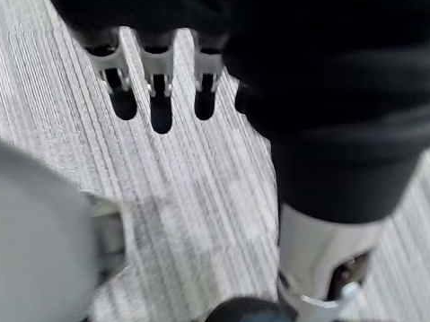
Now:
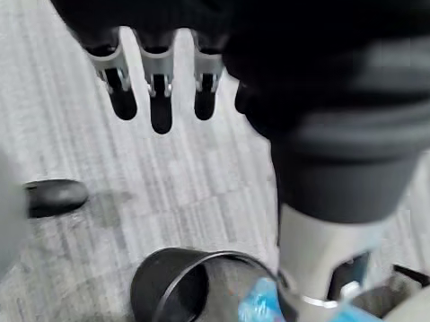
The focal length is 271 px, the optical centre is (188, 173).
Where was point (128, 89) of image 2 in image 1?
on the gripper
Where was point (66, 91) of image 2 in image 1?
[105, 109]
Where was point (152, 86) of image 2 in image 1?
on the gripper
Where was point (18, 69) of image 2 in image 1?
[50, 90]
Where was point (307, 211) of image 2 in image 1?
on the gripper
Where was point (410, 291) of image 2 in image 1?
out of view
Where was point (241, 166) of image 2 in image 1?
hidden
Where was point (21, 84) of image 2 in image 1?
[53, 107]
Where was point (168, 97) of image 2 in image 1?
on the gripper
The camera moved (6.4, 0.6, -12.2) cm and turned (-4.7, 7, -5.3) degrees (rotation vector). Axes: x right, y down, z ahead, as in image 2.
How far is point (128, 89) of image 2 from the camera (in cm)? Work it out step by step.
Same point in image 1: it moves with the camera, so can't triangulate
Estimated depth ≈ 16.2 cm
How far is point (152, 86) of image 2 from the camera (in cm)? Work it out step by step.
Same point in image 1: it moves with the camera, so can't triangulate
Estimated depth ≈ 15.6 cm
